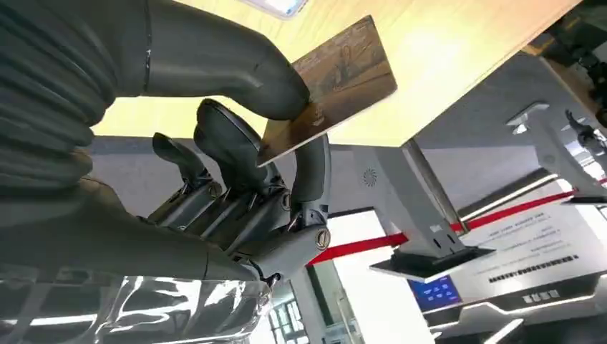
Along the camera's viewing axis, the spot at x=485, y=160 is 4.06 m out.
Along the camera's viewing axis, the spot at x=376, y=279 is 3.48 m out.
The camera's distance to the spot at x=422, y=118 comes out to 0.61 m.
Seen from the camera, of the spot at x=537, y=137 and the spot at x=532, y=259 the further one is the spot at x=532, y=259.
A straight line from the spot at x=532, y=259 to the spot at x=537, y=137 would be 4.23 m long.
